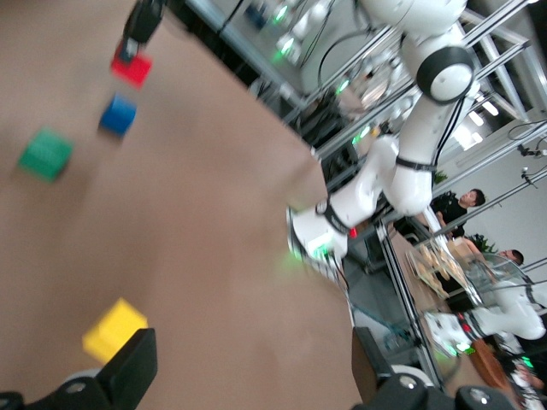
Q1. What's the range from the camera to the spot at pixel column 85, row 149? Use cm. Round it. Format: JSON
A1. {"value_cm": 62}

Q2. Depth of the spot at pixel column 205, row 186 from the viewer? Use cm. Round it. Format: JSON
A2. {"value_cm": 83}

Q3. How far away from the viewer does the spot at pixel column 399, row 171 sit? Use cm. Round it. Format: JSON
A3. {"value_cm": 84}

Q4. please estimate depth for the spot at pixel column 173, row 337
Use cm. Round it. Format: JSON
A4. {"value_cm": 53}

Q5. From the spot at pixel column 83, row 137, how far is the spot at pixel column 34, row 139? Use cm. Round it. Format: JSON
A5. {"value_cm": 14}

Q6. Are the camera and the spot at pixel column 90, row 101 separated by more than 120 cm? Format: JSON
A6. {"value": false}

